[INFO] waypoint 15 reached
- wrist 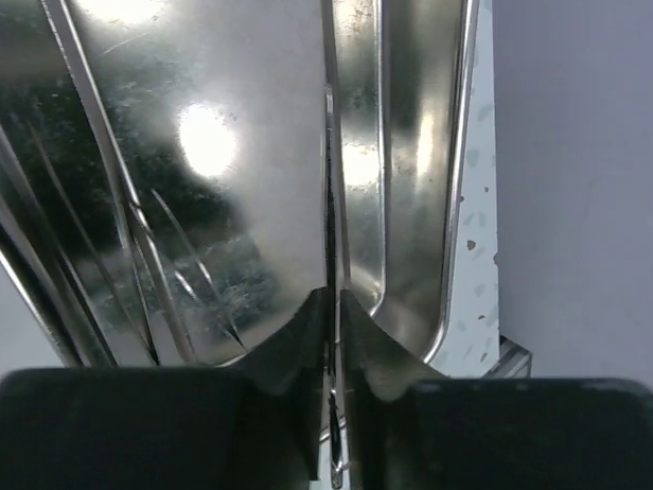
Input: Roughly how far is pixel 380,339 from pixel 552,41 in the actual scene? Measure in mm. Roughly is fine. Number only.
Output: 230
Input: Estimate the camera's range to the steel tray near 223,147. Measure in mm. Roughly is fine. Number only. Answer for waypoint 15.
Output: 162
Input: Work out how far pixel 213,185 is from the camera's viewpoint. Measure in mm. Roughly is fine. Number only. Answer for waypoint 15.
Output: 166
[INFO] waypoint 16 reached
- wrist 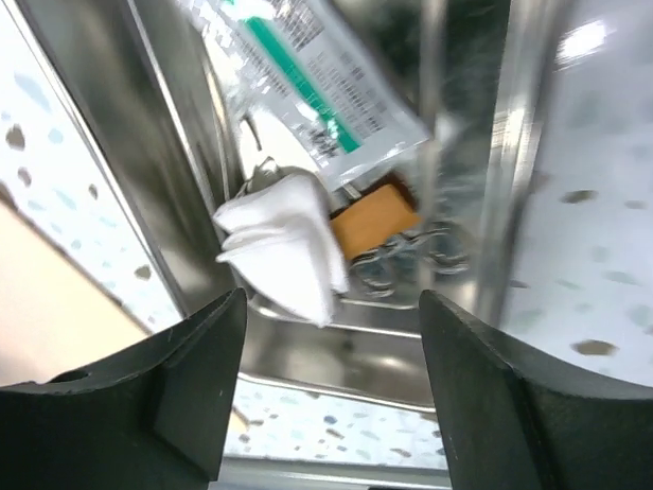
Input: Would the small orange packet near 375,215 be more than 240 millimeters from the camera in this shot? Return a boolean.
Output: False
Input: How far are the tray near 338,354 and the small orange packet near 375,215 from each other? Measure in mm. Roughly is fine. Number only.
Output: 104
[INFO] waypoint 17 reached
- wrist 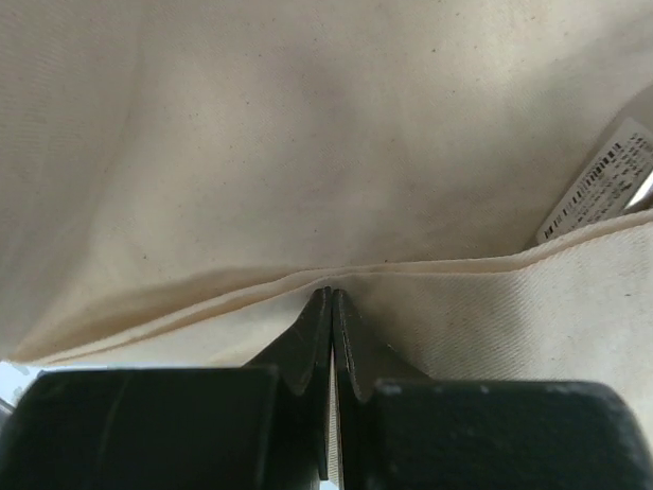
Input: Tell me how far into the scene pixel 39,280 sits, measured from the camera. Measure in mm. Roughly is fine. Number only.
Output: 164
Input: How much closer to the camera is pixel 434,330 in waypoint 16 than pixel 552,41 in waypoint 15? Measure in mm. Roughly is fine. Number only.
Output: 108
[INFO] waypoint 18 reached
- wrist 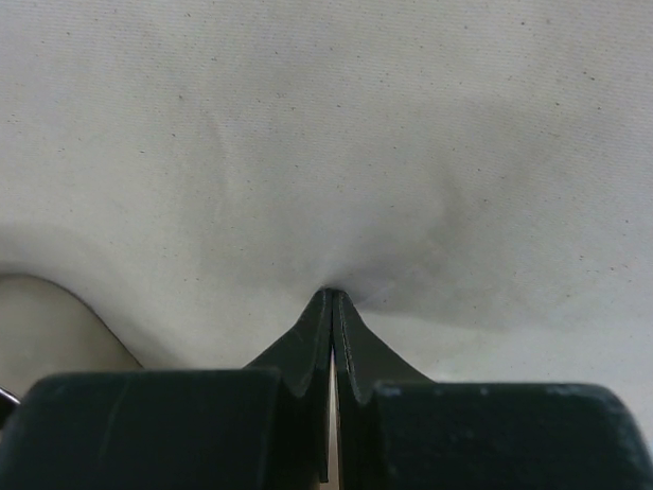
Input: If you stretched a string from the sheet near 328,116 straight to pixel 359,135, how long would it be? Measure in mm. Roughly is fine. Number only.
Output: 10
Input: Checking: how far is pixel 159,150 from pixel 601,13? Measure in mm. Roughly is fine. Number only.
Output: 115
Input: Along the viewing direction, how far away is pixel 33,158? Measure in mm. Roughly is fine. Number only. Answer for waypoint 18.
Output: 131
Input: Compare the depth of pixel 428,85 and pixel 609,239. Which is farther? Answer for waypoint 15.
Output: pixel 609,239
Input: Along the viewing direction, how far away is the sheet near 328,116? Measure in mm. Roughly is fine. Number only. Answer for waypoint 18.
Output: 109
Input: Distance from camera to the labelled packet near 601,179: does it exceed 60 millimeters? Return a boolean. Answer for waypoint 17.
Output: True
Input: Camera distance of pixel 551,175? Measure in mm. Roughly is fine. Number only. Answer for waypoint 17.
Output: 118
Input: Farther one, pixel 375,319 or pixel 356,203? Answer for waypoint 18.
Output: pixel 375,319
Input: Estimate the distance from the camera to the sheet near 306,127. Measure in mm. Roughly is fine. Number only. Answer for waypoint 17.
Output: 134
